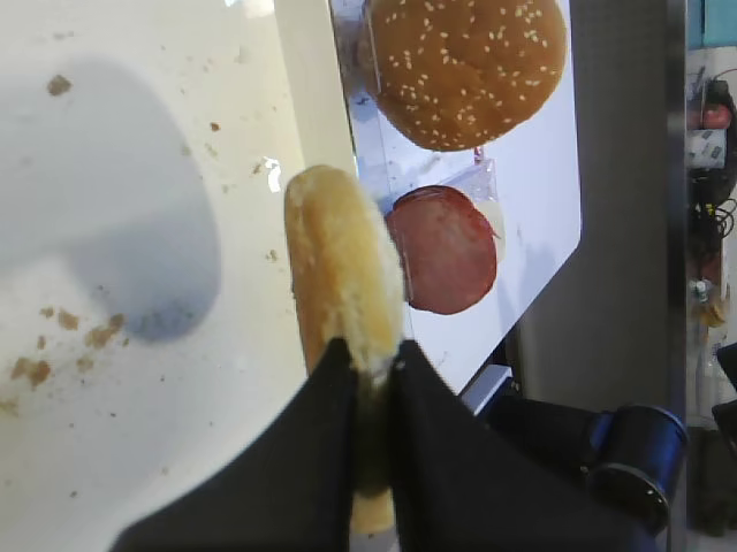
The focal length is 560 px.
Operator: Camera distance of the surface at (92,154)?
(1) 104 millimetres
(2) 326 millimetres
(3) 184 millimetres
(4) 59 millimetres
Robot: (3)
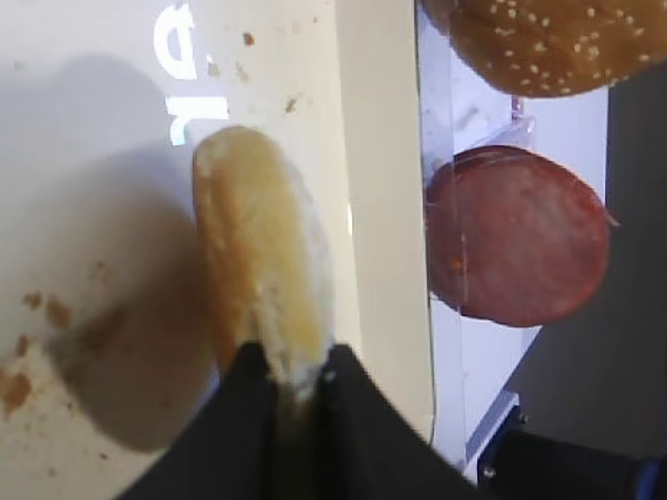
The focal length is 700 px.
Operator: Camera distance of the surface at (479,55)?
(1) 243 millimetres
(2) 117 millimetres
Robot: (1)
